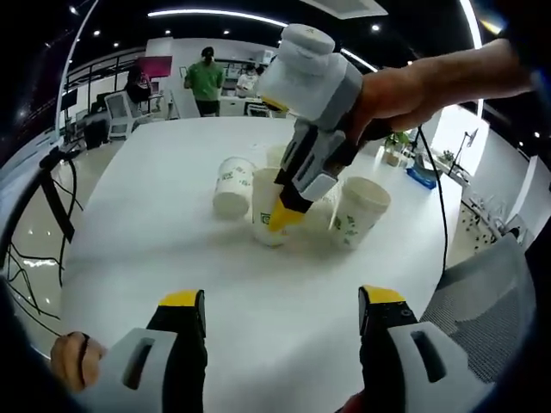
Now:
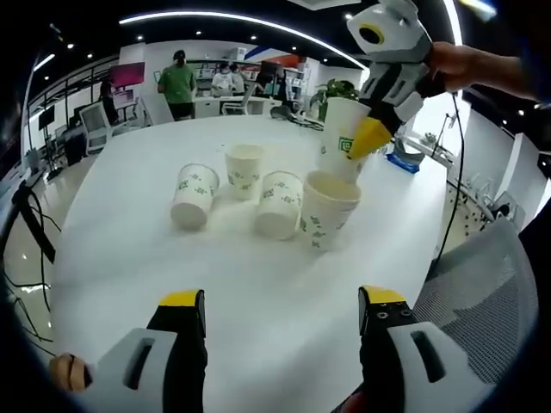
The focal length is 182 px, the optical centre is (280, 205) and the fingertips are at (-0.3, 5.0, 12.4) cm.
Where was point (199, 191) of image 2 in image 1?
[243, 183]
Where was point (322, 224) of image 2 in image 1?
[356, 224]
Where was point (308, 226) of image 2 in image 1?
[343, 225]
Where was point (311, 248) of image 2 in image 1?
[342, 245]
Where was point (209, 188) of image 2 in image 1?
[251, 181]
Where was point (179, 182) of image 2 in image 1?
[222, 173]
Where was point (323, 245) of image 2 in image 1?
[353, 244]
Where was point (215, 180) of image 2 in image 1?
[256, 174]
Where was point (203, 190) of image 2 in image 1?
[247, 183]
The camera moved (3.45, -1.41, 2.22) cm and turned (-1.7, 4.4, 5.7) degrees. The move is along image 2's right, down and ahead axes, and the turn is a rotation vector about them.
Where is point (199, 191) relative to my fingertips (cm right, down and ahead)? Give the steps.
In image 1: (243, 183)
Lens distortion: too large to triangulate
Estimated depth ≈ 23.1 cm
Right of the camera ≈ -11.1 cm
Down from the camera ≈ -1.9 cm
Offset = (right, down, depth) − fingertips = (-11.1, -1.9, 23.1) − (-0.3, 5.0, 12.4) = (-10.8, -6.9, 10.7) cm
Is that point where the fingertips would close? no
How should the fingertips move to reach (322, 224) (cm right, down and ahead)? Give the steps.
In image 1: (356, 224)
Lens distortion: too large to triangulate
Estimated depth ≈ 20.9 cm
Right of the camera = (x − centre x) × depth / focal length = (322 − 280) × 20.9 / 182 = 4.8 cm
Down from the camera = (y − centre y) × depth / focal length = (224 − 205) × 20.9 / 182 = 2.2 cm
Offset = (right, down, depth) − fingertips = (4.8, 2.2, 20.9) − (-0.3, 5.0, 12.4) = (5.1, -2.8, 8.5) cm
Is that point where the fingertips would close? no
